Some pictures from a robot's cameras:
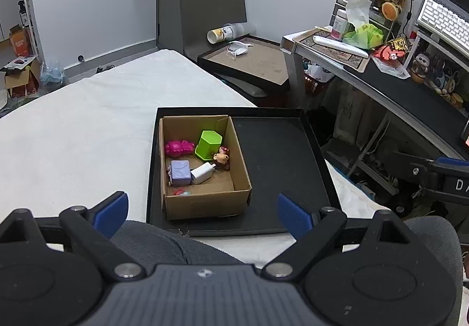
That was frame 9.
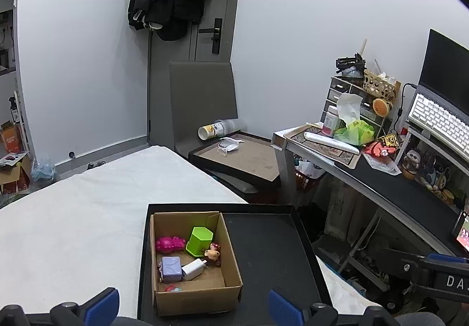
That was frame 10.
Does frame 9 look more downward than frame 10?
Yes.
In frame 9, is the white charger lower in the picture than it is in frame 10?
No.
